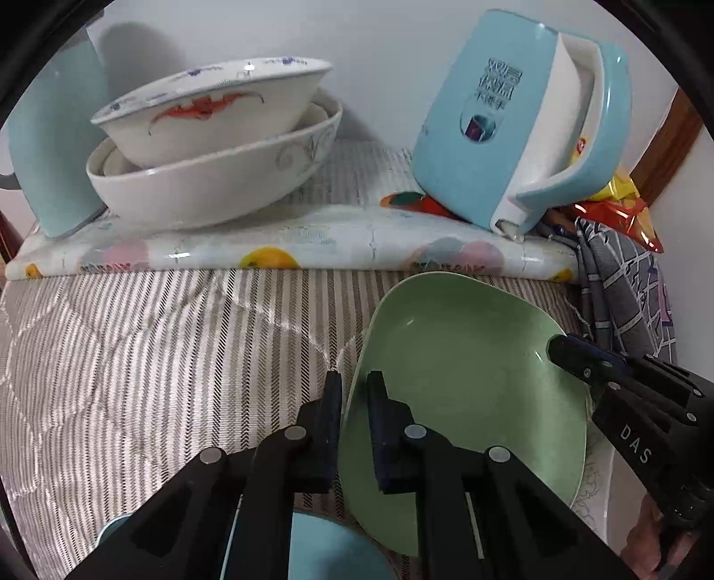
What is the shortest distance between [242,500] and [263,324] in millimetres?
112

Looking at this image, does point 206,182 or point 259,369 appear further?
point 259,369

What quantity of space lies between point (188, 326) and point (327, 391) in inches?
3.93

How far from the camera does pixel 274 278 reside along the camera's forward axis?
0.547 ft

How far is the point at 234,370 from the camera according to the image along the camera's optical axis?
13.7cm

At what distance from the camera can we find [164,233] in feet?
0.476

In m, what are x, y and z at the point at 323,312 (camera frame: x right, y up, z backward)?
(-0.018, -0.001, -0.162)

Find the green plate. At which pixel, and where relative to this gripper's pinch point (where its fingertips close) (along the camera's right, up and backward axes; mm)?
(468, 379), offset (70, -7, -20)

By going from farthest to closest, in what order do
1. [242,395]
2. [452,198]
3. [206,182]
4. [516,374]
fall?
[452,198], [516,374], [242,395], [206,182]

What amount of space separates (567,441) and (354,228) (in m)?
0.199

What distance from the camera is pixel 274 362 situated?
14.3 centimetres

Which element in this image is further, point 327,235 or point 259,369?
point 327,235

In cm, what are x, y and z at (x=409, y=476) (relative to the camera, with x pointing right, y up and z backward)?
(1.6, -4.6, -6.5)

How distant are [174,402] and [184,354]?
28 millimetres

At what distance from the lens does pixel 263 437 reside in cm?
12.4

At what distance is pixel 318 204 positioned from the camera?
19.6 centimetres

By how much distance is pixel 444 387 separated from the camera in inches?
5.76

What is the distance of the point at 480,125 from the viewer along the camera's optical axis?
151mm
